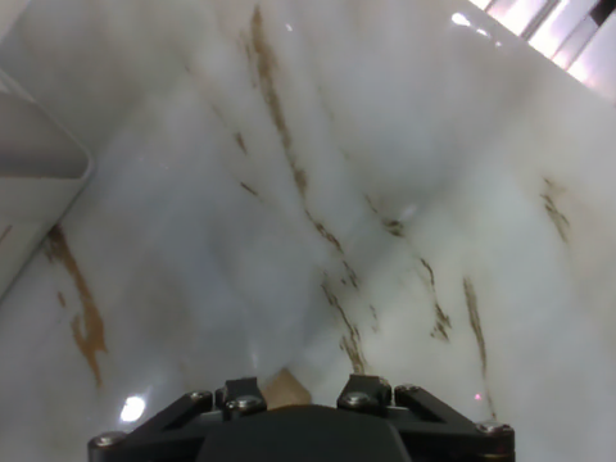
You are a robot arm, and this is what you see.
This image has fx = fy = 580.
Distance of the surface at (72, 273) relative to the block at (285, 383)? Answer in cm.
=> 12.8 cm
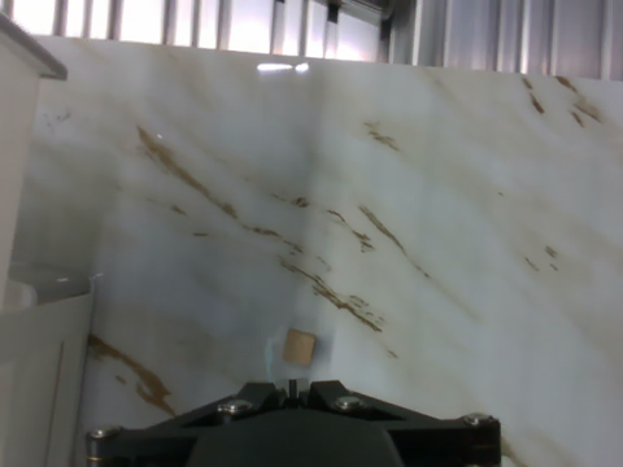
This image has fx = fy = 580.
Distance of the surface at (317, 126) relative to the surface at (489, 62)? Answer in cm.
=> 13.7 cm
